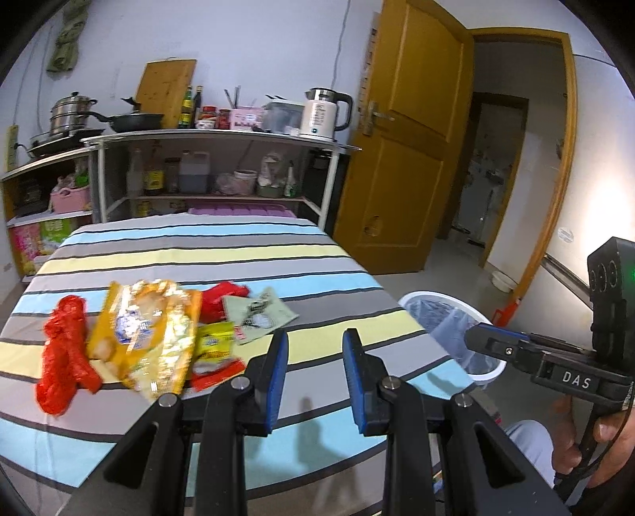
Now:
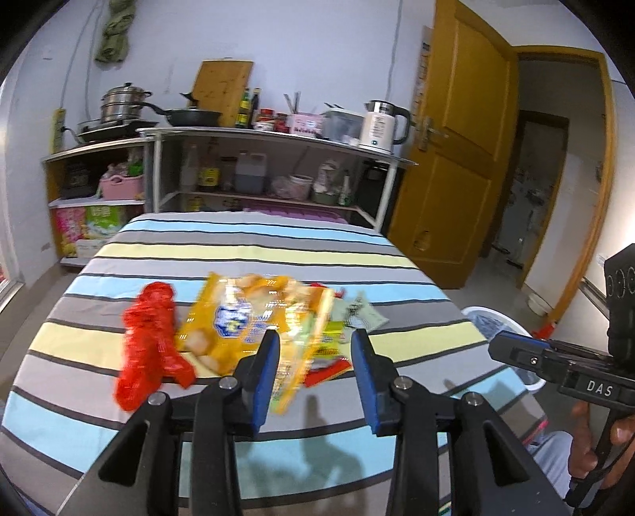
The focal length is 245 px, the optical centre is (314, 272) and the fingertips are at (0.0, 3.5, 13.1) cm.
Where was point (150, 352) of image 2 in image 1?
[61, 360]
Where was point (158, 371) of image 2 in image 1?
[70, 378]
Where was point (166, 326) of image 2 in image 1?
[75, 336]
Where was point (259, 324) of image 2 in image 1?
[145, 329]
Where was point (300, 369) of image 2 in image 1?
[179, 374]
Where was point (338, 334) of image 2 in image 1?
[228, 336]
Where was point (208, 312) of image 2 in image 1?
[110, 321]
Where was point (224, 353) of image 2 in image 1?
[122, 359]
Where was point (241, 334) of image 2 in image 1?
[132, 340]
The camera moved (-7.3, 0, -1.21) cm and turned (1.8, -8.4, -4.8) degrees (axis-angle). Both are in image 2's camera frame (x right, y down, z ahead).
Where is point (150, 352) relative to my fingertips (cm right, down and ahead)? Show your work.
In image 1: (61, 360)
Lens distortion: too large to triangulate
Depth by eye ≈ 14.2 cm
Right of the camera ≈ -11.9 cm
Down from the camera ≈ 5.8 cm
Offset = (right, down, depth) − fingertips = (-11.9, 5.8, 14.2) − (0.0, 3.5, 13.1) = (-11.9, 2.3, 1.1) cm
Between the fingers? no
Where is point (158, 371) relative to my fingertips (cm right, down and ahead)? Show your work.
In image 1: (70, 378)
Lens distortion: too large to triangulate
Depth by eye ≈ 14.6 cm
Right of the camera ≈ -11.7 cm
Down from the camera ≈ 7.5 cm
Offset = (right, down, depth) − fingertips = (-11.7, 7.5, 14.6) − (0.0, 3.5, 13.1) = (-11.7, 4.0, 1.5) cm
Between the fingers? no
